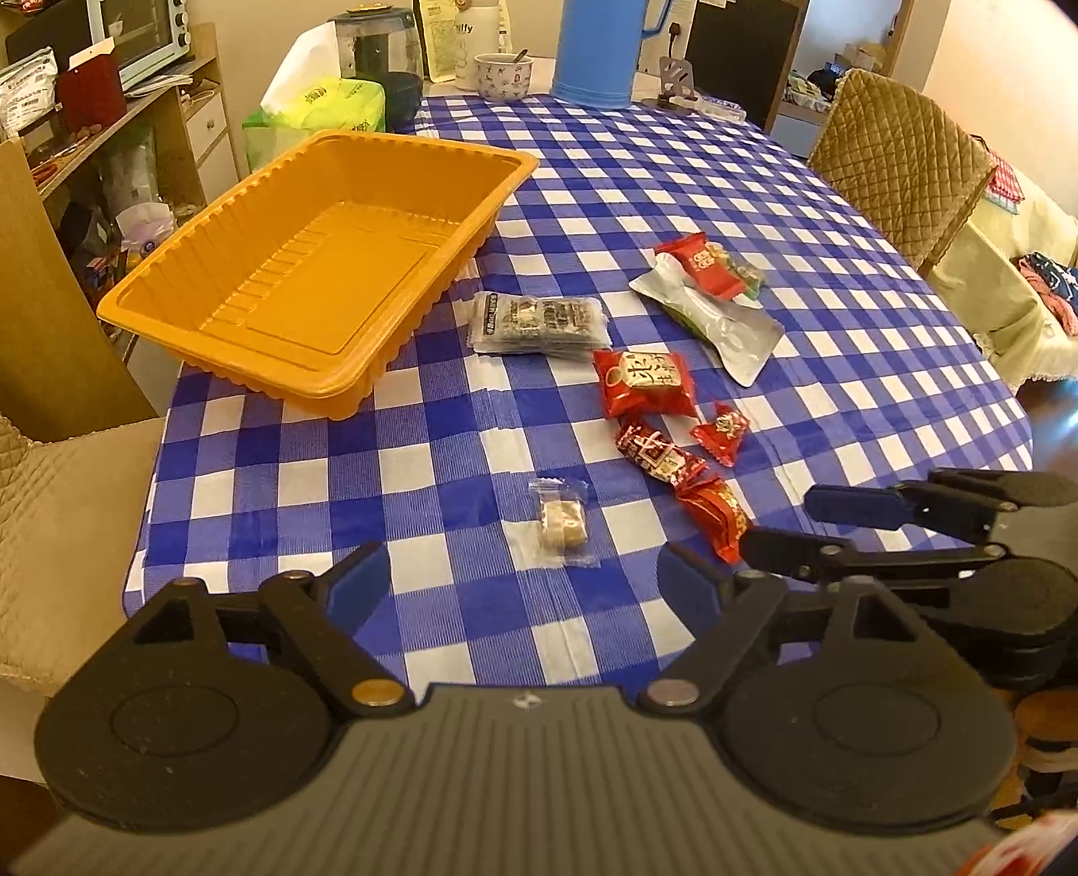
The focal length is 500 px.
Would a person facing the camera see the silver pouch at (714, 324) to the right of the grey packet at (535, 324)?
no

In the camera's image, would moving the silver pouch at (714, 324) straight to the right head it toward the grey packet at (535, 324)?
no

